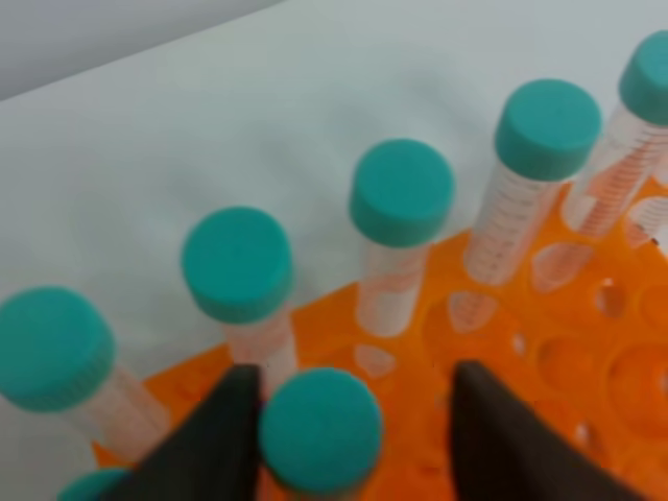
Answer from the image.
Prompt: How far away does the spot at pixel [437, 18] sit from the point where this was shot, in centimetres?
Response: 43.2

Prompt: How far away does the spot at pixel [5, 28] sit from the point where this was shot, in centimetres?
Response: 35.2

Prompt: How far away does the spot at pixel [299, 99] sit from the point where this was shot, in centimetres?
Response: 39.1

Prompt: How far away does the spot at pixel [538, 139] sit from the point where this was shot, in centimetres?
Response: 16.5

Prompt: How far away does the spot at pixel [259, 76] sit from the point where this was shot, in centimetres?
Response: 40.1

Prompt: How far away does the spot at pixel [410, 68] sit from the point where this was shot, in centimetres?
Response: 40.7

